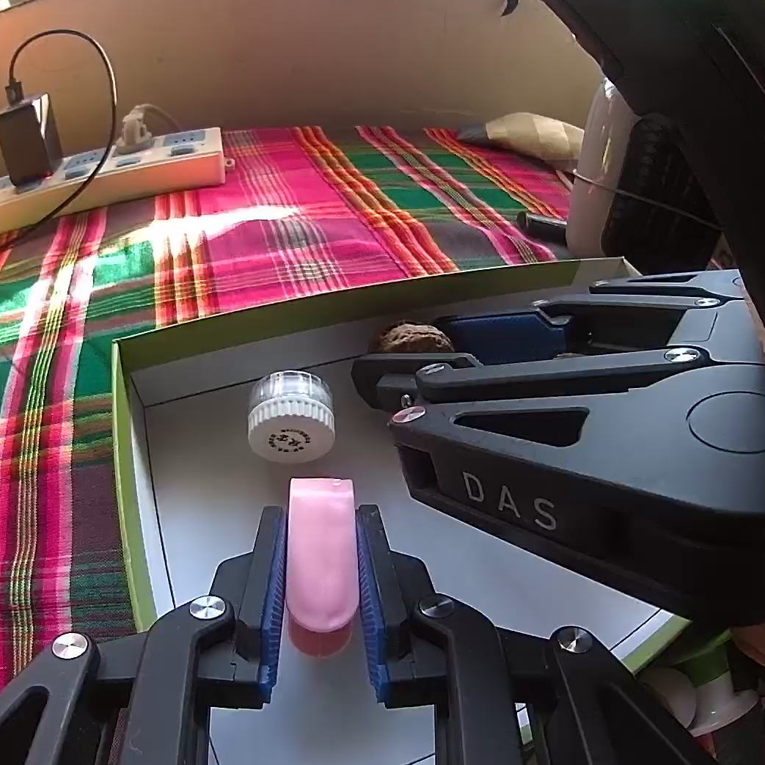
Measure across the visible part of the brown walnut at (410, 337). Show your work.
True size ≈ 2.5 cm
Edge pixels: (377, 337), (448, 337)
Apparent size = 448 - 377 = 71 px
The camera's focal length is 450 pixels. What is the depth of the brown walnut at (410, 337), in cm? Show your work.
Distance from the camera = focal length · true size / apparent size = 450 · 2.5 / 71 = 15.8 cm
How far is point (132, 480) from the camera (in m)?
0.116
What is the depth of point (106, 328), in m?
0.192
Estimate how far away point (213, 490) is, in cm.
14.2
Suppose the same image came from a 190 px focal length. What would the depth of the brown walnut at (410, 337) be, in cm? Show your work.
Distance from the camera = focal length · true size / apparent size = 190 · 2.5 / 71 = 6.7 cm
